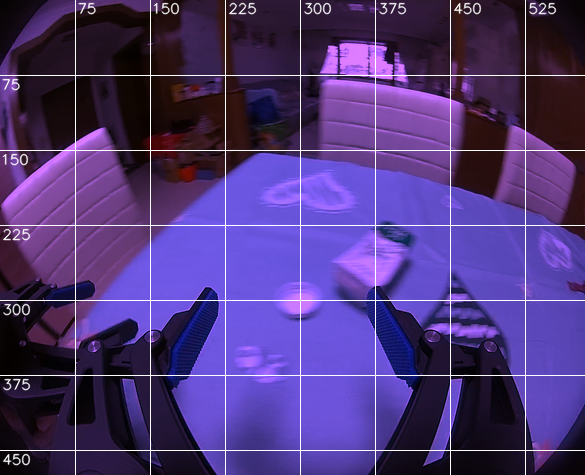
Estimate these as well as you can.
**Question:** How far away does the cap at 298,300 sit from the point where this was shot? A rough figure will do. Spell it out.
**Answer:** Twenty-three centimetres

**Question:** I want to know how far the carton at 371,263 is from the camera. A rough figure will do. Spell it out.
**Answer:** Twenty-two centimetres

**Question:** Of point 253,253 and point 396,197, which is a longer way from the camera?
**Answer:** Point 396,197

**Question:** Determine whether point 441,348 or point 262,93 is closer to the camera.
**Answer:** Point 441,348

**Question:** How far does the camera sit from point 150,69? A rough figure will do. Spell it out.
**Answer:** One hundred sixty-seven centimetres

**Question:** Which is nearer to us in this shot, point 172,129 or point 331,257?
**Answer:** Point 331,257

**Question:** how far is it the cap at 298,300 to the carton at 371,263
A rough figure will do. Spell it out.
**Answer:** Nine centimetres

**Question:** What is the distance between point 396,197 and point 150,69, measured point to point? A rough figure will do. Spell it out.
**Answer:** Two hundred eighty-six centimetres

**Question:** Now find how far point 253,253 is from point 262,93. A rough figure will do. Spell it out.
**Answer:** Two hundred seventy-four centimetres

